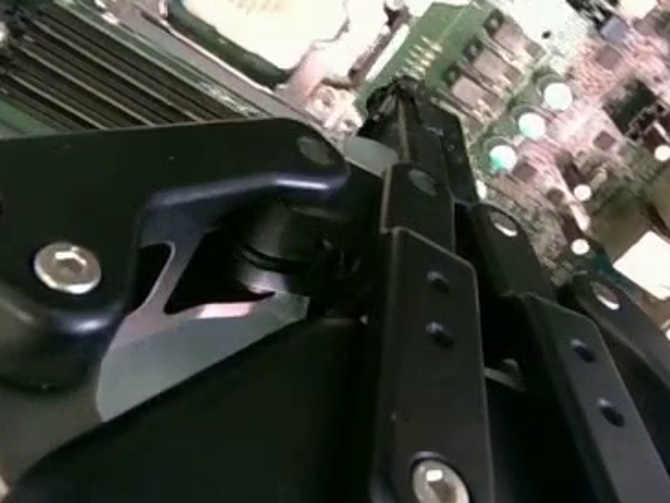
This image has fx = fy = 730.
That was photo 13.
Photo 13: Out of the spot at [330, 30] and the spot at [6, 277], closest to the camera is the spot at [6, 277].
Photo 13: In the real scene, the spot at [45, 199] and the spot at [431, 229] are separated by 5.5 cm, point to point.
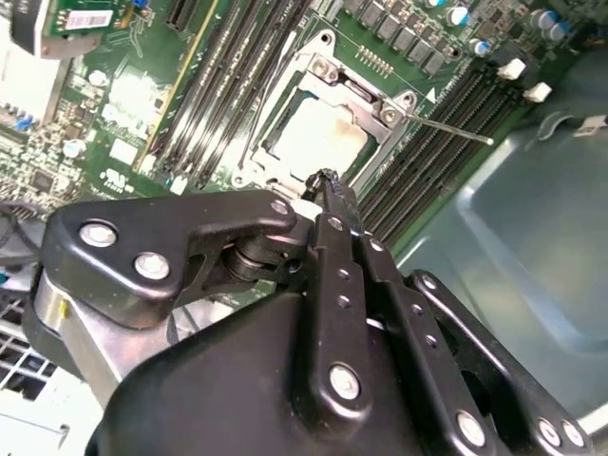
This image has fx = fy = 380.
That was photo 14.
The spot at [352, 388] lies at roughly 6.5 cm from the camera.
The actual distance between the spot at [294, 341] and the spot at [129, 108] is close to 18.8 cm.
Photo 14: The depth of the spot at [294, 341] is 7.9 cm.
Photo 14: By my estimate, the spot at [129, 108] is 21.2 cm from the camera.
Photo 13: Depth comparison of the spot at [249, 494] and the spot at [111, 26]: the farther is the spot at [111, 26].
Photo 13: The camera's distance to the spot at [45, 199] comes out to 8.1 cm.
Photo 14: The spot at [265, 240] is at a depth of 11.0 cm.
